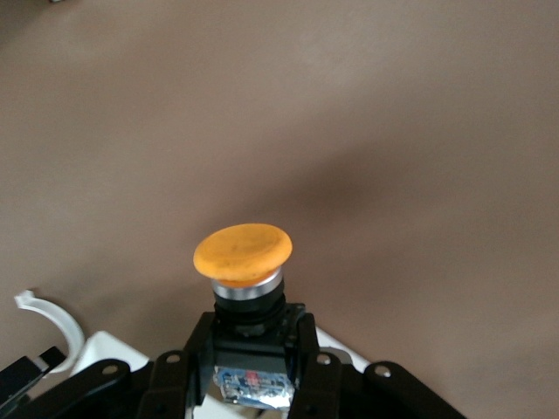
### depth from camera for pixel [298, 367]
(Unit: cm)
12.7cm

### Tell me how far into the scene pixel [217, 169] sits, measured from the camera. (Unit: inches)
19.5in

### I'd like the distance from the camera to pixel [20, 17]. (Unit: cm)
45.5cm

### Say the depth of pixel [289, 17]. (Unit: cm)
41.2cm

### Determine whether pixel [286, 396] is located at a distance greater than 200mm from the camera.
no

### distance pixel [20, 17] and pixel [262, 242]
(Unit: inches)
21.3in

